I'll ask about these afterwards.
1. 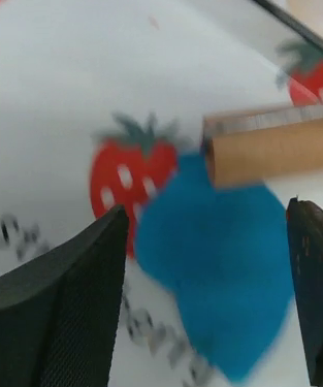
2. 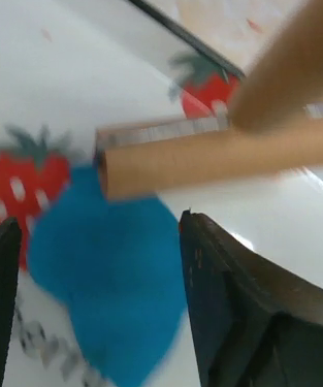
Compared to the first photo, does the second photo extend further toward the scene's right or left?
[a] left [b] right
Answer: [b]
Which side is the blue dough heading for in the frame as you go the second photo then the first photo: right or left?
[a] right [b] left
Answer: [a]
